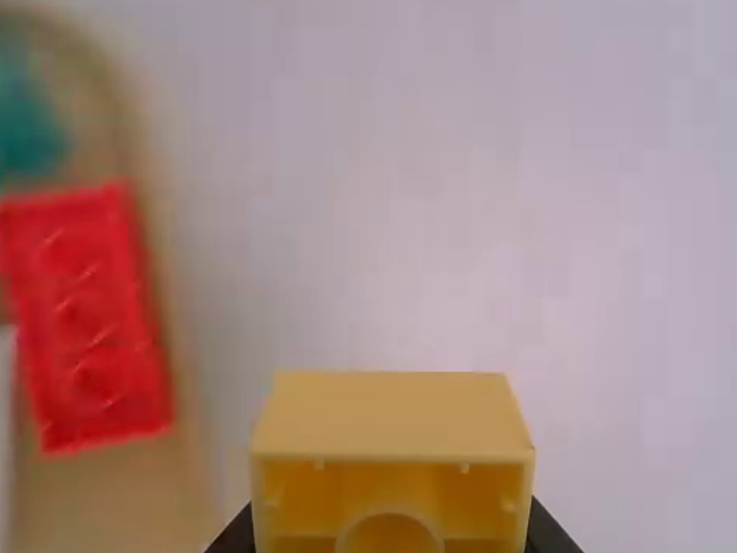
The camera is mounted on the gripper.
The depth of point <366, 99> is 0.170 meters.
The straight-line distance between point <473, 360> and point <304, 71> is 0.095 meters.
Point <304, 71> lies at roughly 0.167 meters from the camera.
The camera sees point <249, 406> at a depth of 0.170 meters.
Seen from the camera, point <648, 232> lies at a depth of 0.182 meters.
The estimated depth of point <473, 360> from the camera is 0.178 meters.
